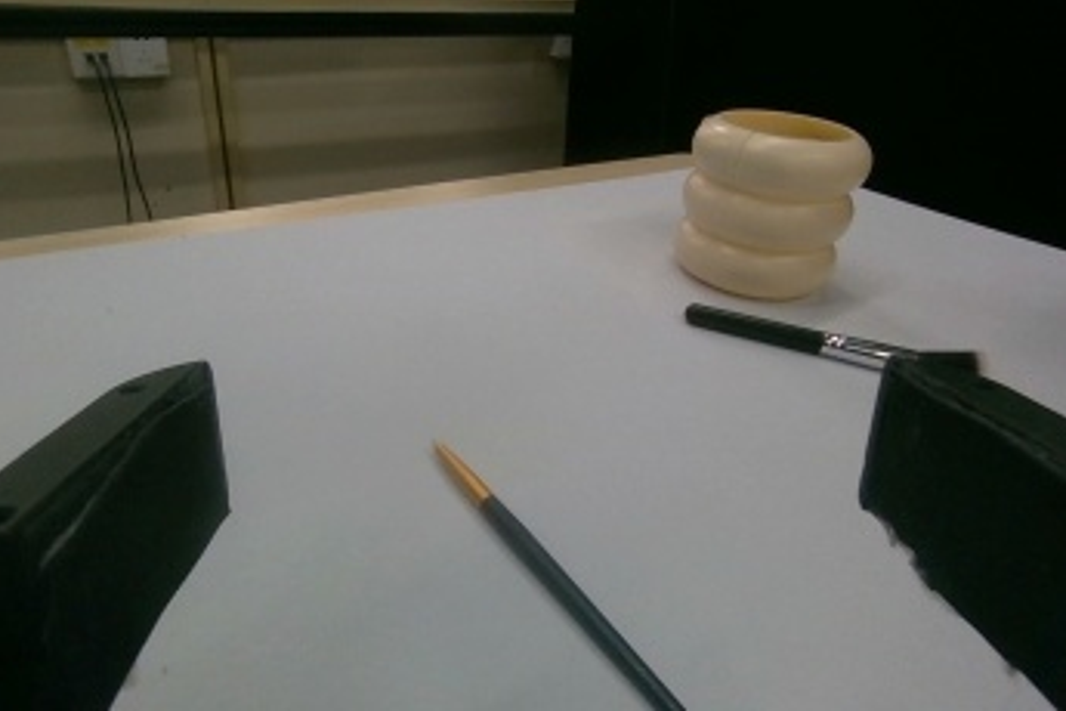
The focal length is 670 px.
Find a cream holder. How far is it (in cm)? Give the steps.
Location: (783, 162)
Opposite edges: (683, 187), (850, 220)
Apparent size = √((850 − 683)² + (220 − 187)²) = 170 px
Physical size ≈ 9.9 cm
Depth = focal length × physical size ÷ apparent size = 670 × 9.9 ÷ 170 = 39.0 cm
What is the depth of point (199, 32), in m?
1.036
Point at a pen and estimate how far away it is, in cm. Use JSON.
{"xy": [514, 533], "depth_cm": 23.5}
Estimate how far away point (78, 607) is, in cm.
6.2
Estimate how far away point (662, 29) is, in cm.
149.9
